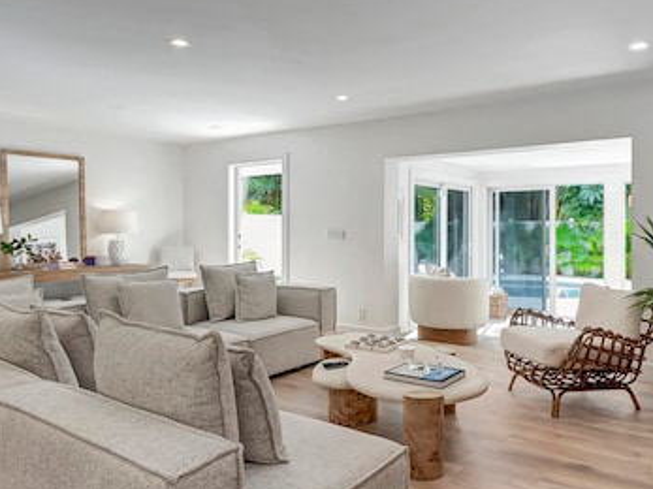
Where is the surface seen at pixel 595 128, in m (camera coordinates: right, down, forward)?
(2.22, -0.95, 4.22)

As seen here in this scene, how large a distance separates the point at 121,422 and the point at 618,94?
420 cm

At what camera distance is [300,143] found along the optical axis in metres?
6.36

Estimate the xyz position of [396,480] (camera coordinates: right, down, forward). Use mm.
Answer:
(258, 842, 1928)

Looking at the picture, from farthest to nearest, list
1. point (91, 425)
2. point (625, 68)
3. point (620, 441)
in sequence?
point (625, 68)
point (620, 441)
point (91, 425)

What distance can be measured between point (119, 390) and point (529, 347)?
272cm

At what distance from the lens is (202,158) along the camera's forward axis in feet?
24.4

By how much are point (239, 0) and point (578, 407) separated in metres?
3.25

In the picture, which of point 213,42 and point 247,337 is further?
point 247,337

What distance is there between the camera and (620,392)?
3.83m

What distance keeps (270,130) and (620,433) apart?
484cm

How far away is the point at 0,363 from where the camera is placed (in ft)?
7.38

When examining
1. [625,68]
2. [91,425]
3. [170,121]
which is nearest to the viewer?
[91,425]

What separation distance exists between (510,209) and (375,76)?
4.69 m

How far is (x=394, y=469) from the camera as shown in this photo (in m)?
1.93

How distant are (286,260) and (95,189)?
7.90 ft

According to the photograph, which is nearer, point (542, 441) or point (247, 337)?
point (542, 441)

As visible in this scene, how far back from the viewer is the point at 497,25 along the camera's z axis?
2.96 m

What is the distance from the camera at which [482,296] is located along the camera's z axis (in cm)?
554

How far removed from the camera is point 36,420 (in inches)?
64.2

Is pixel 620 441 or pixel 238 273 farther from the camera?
pixel 238 273

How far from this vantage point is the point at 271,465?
1.80m

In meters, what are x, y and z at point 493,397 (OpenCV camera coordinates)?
(1.21, 1.10, 3.78)
